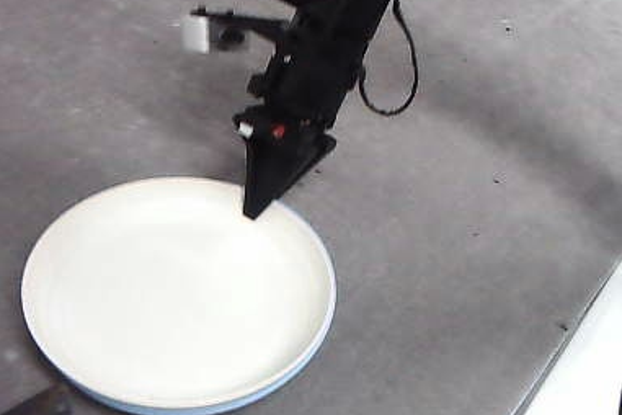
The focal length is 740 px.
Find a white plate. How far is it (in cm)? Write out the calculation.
Pixel: (178, 306)
Opposite edges: (22, 298), (333, 298)
Size in pixels = 333 - 22 = 311 px
Actual size ≈ 21.8 cm
Depth = focal length * actual size / size in pixels = 740 * 21.8 / 311 = 51.9 cm
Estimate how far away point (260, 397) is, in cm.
50.8
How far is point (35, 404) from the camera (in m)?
0.113
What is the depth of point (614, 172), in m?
0.715
